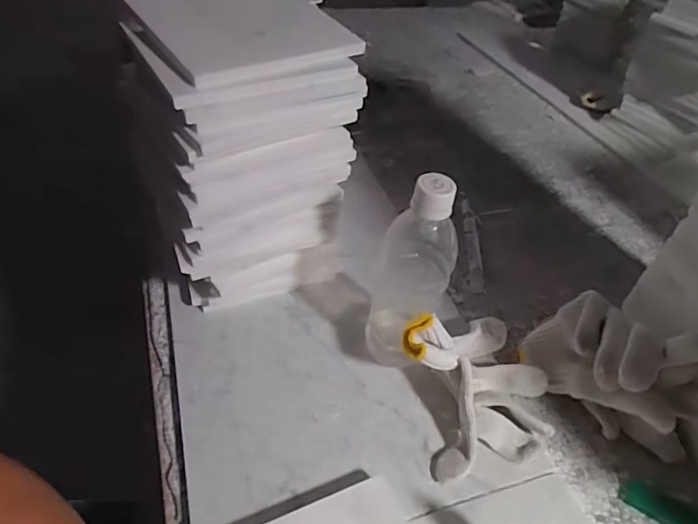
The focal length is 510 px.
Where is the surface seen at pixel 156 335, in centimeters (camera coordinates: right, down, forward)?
(-20.3, 7.7, 53.5)

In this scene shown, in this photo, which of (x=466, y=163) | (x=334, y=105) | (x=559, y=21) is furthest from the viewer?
(x=559, y=21)

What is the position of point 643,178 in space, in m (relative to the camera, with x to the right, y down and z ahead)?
(0.462, -0.131, 0.793)

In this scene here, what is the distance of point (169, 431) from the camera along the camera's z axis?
1.486ft

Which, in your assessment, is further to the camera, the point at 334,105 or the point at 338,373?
the point at 338,373

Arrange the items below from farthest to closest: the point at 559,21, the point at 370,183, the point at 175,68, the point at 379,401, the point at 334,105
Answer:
the point at 559,21 > the point at 370,183 > the point at 379,401 > the point at 334,105 > the point at 175,68

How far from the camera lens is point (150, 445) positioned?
4.368 ft

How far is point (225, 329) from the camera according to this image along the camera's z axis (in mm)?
527

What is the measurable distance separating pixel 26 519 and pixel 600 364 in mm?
460

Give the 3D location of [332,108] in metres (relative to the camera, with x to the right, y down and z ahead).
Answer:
(-0.014, -0.130, 0.428)

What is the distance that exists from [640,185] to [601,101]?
0.255 meters

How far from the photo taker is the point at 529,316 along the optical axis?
587 mm

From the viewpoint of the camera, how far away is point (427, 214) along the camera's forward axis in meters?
0.385

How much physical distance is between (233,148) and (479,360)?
0.312 metres

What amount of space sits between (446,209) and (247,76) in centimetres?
17.8

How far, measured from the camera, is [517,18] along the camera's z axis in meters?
1.418

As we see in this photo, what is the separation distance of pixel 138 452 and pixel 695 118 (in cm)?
142.2

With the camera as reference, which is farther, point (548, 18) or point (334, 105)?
point (548, 18)

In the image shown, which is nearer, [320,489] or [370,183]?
[320,489]

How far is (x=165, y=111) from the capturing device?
394mm

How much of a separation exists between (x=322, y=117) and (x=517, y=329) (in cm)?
32.8

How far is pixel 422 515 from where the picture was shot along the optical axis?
1.333 feet

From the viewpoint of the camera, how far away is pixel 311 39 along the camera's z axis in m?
0.406
